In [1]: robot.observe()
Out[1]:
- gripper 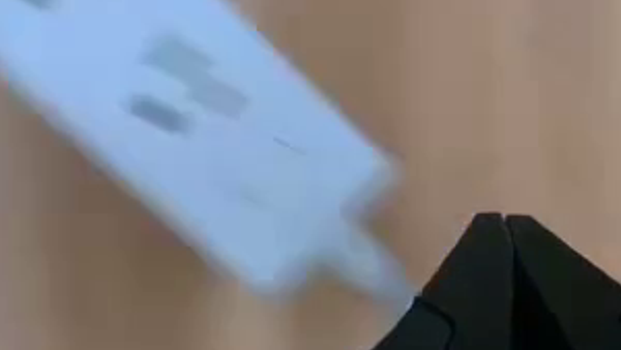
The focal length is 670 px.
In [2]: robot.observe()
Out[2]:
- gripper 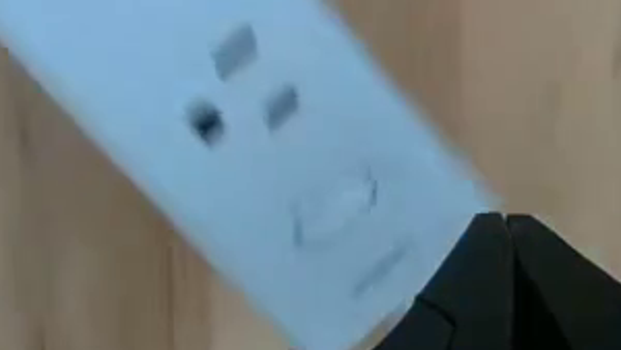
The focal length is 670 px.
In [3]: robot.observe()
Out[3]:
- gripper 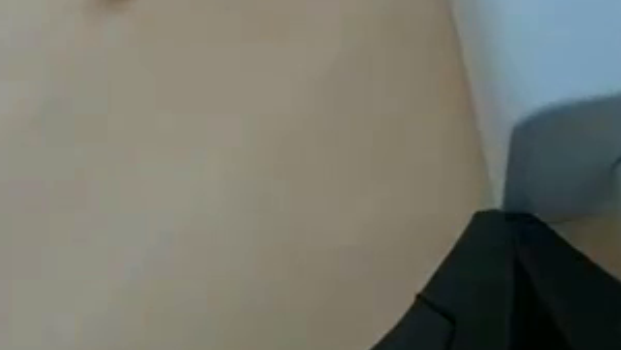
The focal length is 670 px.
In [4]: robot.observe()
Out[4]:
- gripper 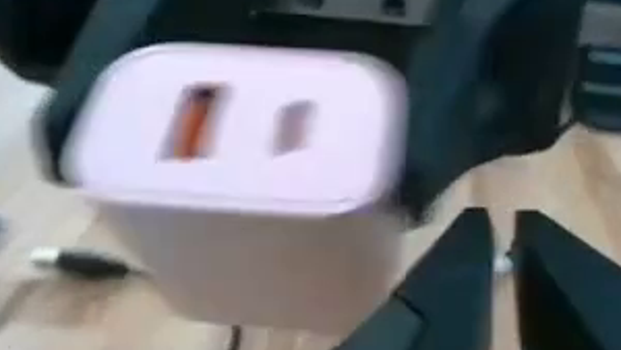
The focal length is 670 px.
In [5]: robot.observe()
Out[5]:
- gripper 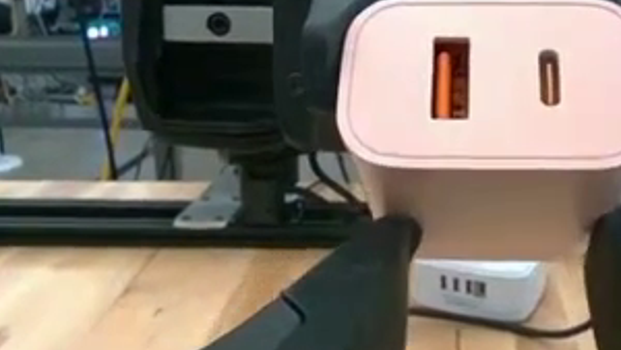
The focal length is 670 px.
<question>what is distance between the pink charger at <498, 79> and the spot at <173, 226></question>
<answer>22.9 inches</answer>
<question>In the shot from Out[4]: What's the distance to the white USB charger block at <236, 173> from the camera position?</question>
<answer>3.6 inches</answer>
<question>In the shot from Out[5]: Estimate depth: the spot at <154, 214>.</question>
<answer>27.4 inches</answer>
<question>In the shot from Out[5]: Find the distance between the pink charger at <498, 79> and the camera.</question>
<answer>3.6 inches</answer>
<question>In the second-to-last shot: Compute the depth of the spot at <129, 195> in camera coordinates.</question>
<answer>3.7 inches</answer>
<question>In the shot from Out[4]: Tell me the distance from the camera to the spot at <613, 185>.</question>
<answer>17.3 inches</answer>
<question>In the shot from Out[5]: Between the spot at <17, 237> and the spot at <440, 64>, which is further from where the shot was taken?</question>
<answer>The spot at <17, 237></answer>
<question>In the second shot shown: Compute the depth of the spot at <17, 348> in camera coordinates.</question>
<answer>7.3 inches</answer>
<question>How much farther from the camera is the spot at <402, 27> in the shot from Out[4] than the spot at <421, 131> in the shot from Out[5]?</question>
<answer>3.0 inches</answer>
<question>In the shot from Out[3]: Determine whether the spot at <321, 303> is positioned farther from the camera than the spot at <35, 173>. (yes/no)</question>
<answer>No</answer>
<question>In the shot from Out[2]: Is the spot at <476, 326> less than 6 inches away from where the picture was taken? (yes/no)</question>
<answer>Yes</answer>
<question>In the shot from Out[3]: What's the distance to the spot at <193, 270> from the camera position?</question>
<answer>5.2 inches</answer>
